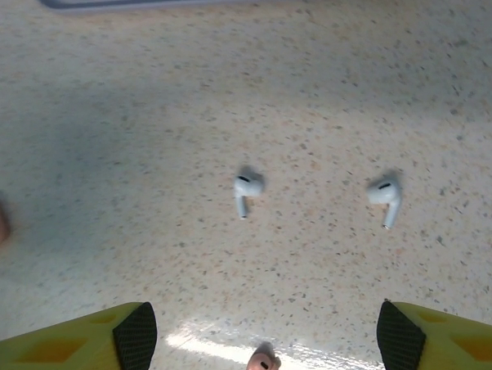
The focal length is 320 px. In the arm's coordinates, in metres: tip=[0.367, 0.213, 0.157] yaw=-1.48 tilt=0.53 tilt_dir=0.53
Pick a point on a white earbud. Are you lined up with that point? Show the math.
White earbud: at (384, 192)
Where the gripper would land: (314, 249)
Gap right in the picture ≈ 0.047 m
Gap up in the picture ≈ 0.040 m
Picture right, in the arm's axes = (cos(yaw), sin(yaw)) = (cos(-1.48), sin(-1.48)) = (0.091, -0.996)
Picture up, in the arm's axes = (-sin(yaw), cos(yaw)) = (0.996, 0.091)
Move = gap right · picture right + gap up · picture up = 0.047 · (0.091, -0.996) + 0.040 · (0.996, 0.091) = (0.044, -0.043) m
Target = tip + move = (0.367, 0.213) + (0.044, -0.043) = (0.411, 0.170) m
Distance to move = √(0.044² + (-0.043)²) = 0.062 m
Lined up (within 0.02 m)? 0.062 ≥ 0.02, so no
